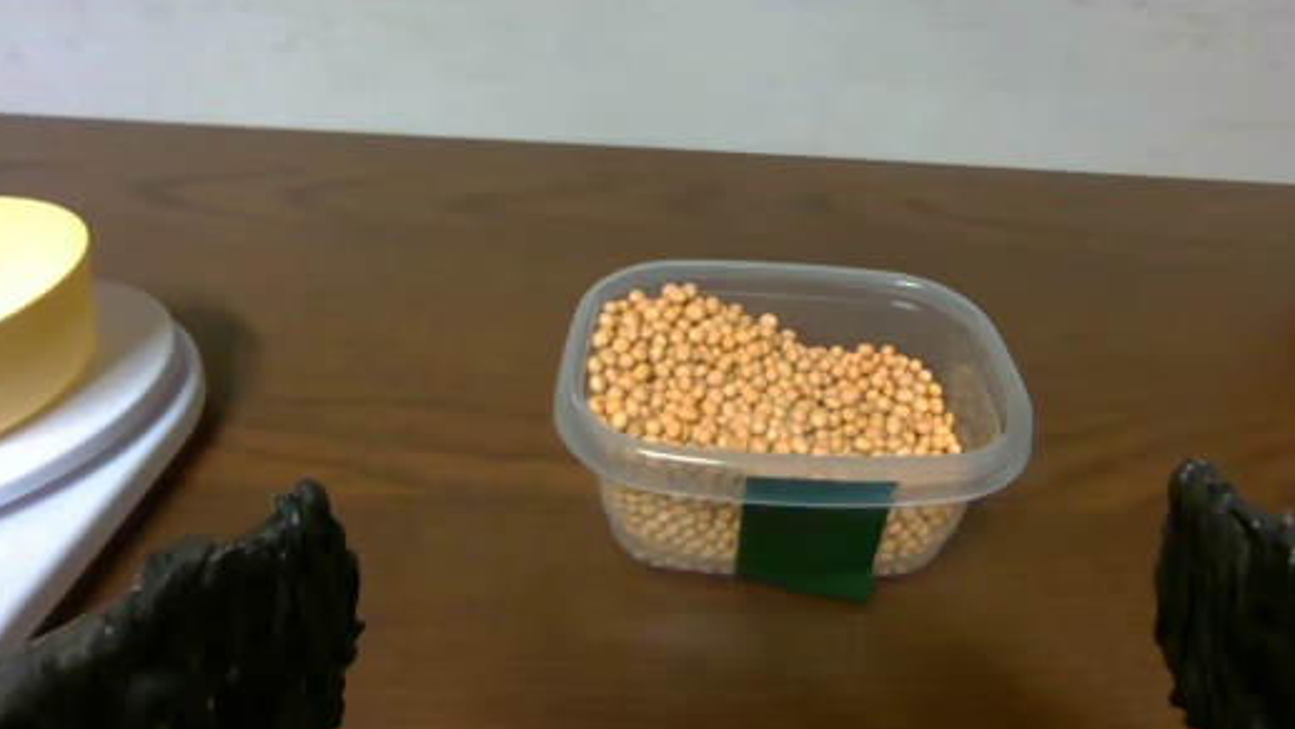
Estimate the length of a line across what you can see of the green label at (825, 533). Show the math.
Actual size ≈ 4.8 cm
Endpoints: (742, 520), (880, 543)
Size in pixels = √((880 - 742)² + (543 - 520)²) = 140 px
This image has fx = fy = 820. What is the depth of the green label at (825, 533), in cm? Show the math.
Depth = focal length × actual size / size in pixels = 820 × 4.8 / 140 = 28.1 cm
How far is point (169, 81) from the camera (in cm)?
57.4
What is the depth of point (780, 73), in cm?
59.2
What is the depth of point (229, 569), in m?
0.08
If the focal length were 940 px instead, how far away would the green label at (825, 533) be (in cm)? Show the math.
Depth = focal length × actual size / size in pixels = 940 × 4.8 / 140 = 32.2 cm
